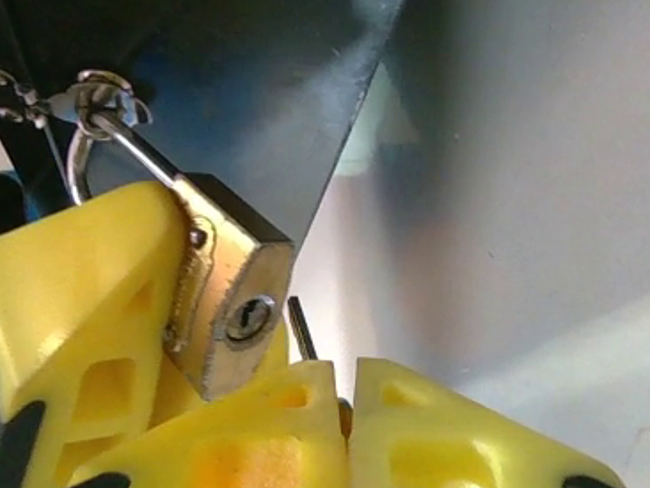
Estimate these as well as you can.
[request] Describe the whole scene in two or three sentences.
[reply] A brass padlock with a silver shackle hangs from a metal fitting, next to smooth, shiny surfaces. Yellow gripper fingers with cut-out openings fill the lower part of the view, and a thin dark metal piece sticks up between them and the lock.
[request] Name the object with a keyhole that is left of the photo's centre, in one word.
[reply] Padlock
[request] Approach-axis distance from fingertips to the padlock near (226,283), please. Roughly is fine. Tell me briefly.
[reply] The approach depth from the fingertips to the padlock near (226,283) is about 0.02 m.
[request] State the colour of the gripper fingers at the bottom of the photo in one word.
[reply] Yellow
